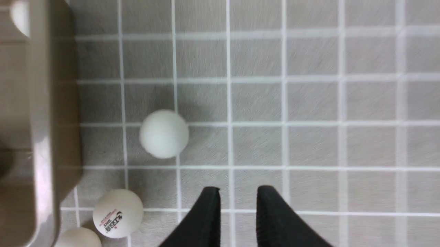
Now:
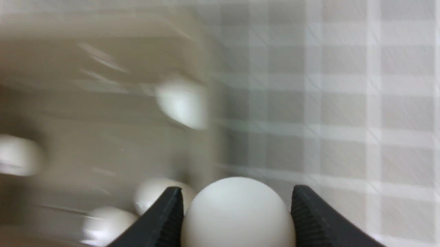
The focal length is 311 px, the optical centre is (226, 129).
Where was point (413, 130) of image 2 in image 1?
[262, 31]
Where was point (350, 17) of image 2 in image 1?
out of view
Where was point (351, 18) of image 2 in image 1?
out of view
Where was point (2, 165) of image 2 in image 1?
out of view
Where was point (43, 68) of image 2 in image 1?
out of view
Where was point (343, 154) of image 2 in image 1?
[205, 62]
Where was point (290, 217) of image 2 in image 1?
on the gripper
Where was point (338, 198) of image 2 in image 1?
[205, 103]
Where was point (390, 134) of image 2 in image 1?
[243, 37]
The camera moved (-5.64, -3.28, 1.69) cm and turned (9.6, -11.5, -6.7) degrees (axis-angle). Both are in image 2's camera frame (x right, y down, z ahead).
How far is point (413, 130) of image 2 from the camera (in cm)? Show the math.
Match in image 1: (262, 31)
Lens distortion: small
Corrected for the turn = (262, 31) rotated by (-9.6, 11.5, 6.7) degrees = (334, 91)
Shift in x = 334 - 413 = -79 px
Pixels from centre = 334 - 226 = 108 px
Depth = (focal length × move right - pixels from centre × move ahead) / shift = (311 × (-5.64) - 108 × 1.69) / (-79) = (-1754.04 - 182.52) / (-79) = -1936.56 / (-79) = 24.5 cm
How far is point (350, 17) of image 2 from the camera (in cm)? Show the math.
Match in image 1: out of view, so can't triangulate
Depth by eye ≈ 25.8 cm
